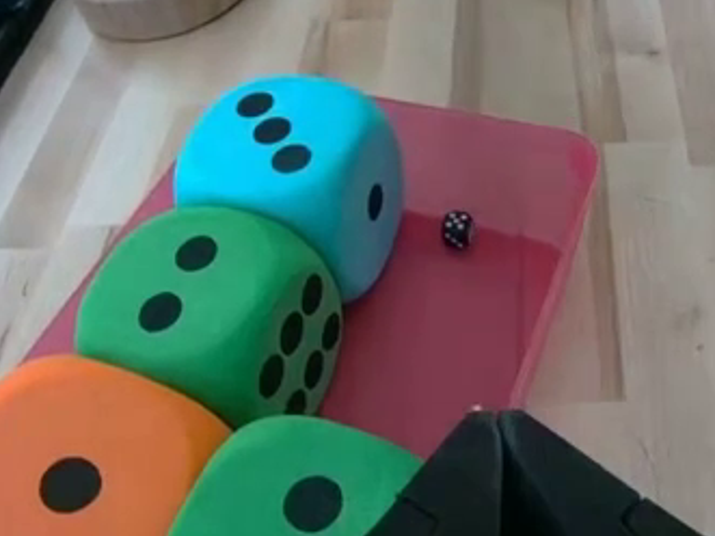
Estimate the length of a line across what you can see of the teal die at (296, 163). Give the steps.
True size ≈ 10.0 cm
Edge pixels: (206, 113), (399, 221)
Size in the image = √((399 - 206)² + (221 - 113)²) = 221 px
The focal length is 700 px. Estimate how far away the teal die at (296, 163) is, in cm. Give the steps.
Depth = focal length · true size / size in the image = 700 · 10.0 / 221 = 31.7 cm
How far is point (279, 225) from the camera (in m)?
0.279
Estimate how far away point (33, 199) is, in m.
0.416
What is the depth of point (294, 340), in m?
0.273
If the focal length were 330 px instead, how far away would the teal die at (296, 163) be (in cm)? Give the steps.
Depth = focal length · true size / size in the image = 330 · 10.0 / 221 = 14.9 cm
